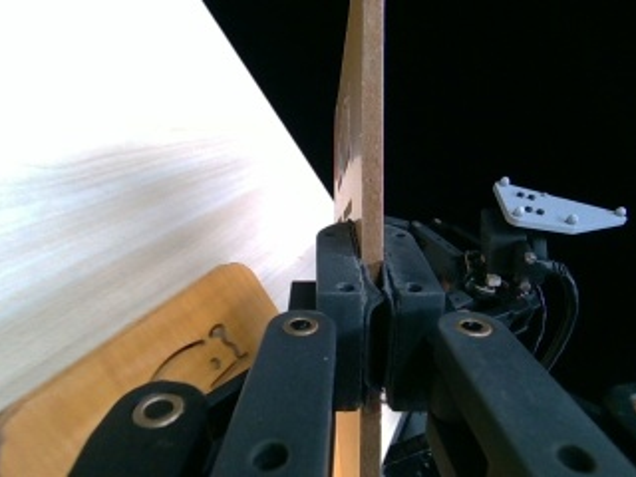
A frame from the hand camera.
(1) If I'm looking through this camera, how far away is the surface at (130, 307) (inches)?
Solution: Around 7.7 in
(2) Say the depth of the surface at (108, 235). Answer in inches.
Solution: Around 8.0 in
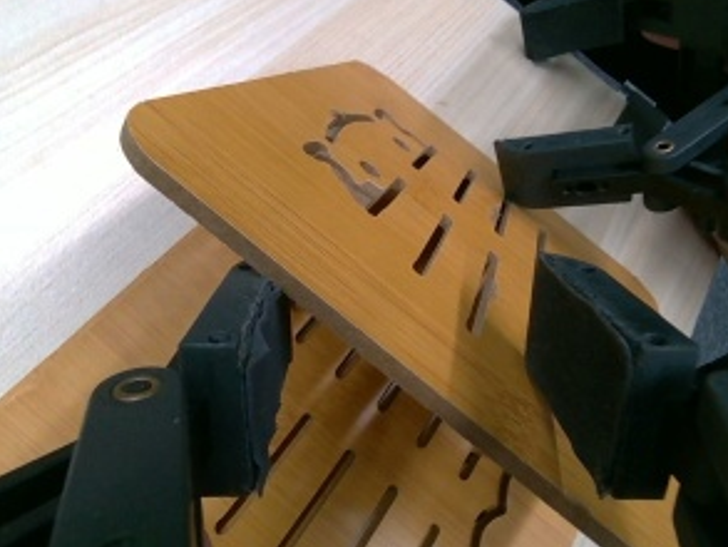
(3) If I'm looking through this camera, how far away is the surface at (463, 396) (inches)?
Solution: Around 3.5 in
(4) Say the depth of the surface at (23, 68). Answer in inches.
Solution: Around 6.6 in
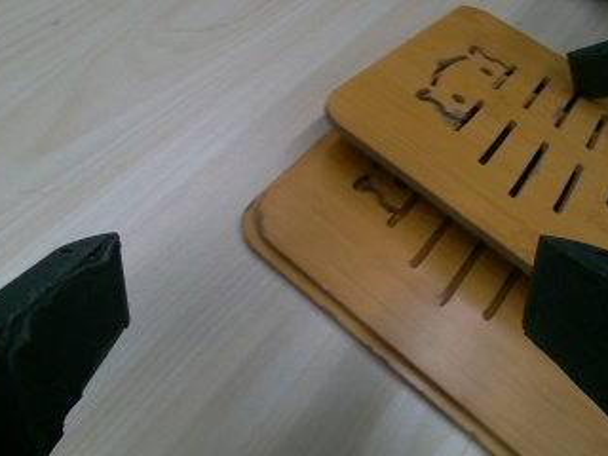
(5) If I'm looking through this camera, how far away is the surface at (266, 154) (inches)?
Solution: Around 6.9 in
(6) Say the depth of the surface at (426, 312). Answer in inches.
Solution: Around 5.7 in
